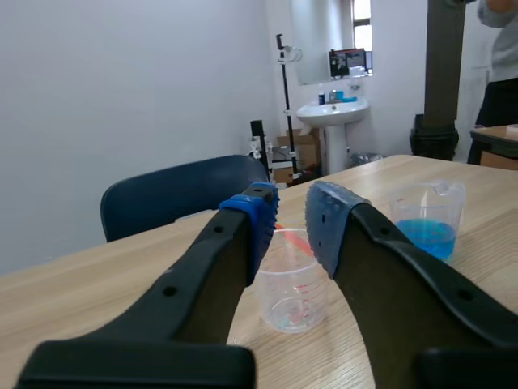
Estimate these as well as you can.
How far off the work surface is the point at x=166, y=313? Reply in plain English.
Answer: Its height is 0.201 m.
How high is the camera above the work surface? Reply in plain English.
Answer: It's 0.246 m up.
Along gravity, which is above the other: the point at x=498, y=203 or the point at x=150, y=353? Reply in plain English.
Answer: The point at x=150, y=353 is higher.
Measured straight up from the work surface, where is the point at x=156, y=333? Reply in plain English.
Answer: Its height is 0.201 m.
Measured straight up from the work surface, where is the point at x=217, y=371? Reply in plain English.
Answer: It's 0.205 m up.
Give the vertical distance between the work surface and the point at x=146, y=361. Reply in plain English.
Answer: It's 0.207 m up.
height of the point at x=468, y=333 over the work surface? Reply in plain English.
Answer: Its height is 0.195 m.
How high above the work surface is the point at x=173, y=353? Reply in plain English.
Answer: It's 0.207 m up.
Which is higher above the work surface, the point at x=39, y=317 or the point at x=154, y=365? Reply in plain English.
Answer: It's the point at x=154, y=365.
